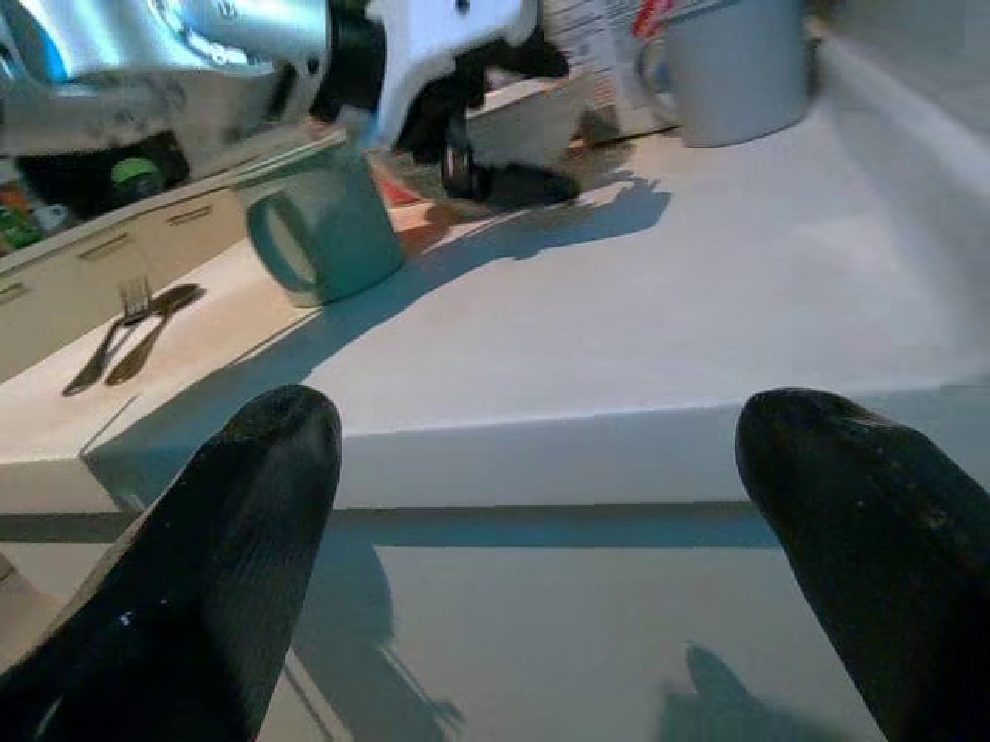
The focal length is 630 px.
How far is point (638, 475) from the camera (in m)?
0.188
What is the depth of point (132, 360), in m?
0.431
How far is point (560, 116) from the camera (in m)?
0.428
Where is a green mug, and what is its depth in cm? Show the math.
Pixel: (320, 232)
Endpoints: (289, 153), (347, 296)
Size in the image = √((347 − 289)² + (296 − 153)²) = 154 px
Actual size ≈ 8.6 cm
Distance from the camera = focal length × actual size / size in the image = 630 × 8.6 / 154 = 35.2 cm
